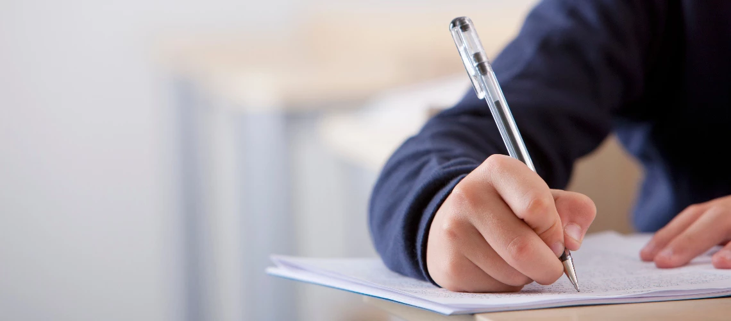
Point 476,54 is how far from the camera? Roughly is fine.
Answer: 46 cm, roughly.
nearer the camera? point 576,47 or point 499,193
Answer: Point 499,193 sits closer.
From this vantage point, how far off is the pen clip at 469,51? Roughly is fine.
Answer: The pen clip at 469,51 sits about 46 cm away.
From where this photo was taken, how far away is the ballpoint pen at 495,104? Roughly is fine.
Answer: The depth is 46 cm.
Estimate the camera's range to point 712,223. Roughly is fine.
Answer: About 51 cm.
